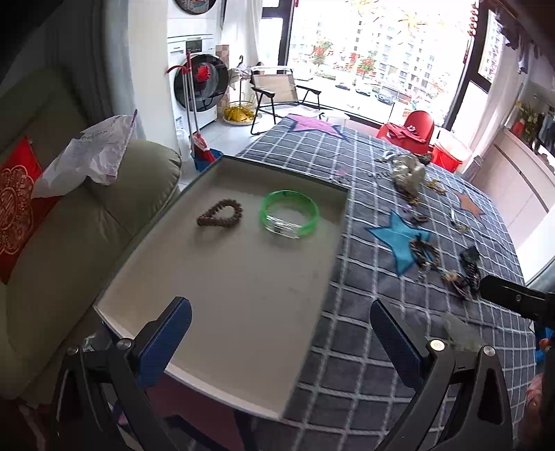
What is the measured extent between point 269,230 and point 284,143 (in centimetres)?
25.7

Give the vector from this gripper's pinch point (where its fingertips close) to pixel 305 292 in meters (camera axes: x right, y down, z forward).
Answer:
(0.028, 0.024, 0.093)

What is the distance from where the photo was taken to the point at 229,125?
1730 mm

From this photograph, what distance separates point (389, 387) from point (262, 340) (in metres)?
0.145

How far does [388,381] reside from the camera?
16.5 cm

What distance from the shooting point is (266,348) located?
18.4 centimetres

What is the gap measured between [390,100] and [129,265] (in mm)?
2266

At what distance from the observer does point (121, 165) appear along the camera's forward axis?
40.6 centimetres

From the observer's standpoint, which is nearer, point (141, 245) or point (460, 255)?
point (141, 245)

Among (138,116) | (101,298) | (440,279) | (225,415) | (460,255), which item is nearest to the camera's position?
(225,415)

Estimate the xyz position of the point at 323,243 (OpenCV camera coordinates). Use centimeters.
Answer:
(5.6, 0.8, 26.8)

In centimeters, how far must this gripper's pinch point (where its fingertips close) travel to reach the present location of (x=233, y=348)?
9.5

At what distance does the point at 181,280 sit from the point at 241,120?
77.19 inches

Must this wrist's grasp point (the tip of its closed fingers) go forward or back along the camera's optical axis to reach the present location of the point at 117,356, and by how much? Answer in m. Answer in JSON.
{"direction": "back", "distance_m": 0.078}

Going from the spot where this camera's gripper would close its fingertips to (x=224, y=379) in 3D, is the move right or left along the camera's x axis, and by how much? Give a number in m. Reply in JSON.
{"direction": "left", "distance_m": 0.050}

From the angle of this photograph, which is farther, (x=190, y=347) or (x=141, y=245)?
(x=141, y=245)

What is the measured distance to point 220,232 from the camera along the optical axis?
262 mm

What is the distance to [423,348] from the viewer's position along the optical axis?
0.199 ft

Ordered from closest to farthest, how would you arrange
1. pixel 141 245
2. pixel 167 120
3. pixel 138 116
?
pixel 141 245
pixel 138 116
pixel 167 120

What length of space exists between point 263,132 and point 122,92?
1.263m

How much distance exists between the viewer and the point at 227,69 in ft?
4.216

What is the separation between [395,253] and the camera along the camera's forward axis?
0.892 ft

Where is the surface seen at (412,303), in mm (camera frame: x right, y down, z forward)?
(168, 83, 224)

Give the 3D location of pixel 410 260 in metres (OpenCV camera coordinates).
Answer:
(0.187, 0.032, 0.267)

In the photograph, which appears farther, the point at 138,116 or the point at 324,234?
the point at 138,116

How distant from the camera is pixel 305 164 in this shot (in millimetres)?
386

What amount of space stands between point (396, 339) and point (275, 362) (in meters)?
0.135
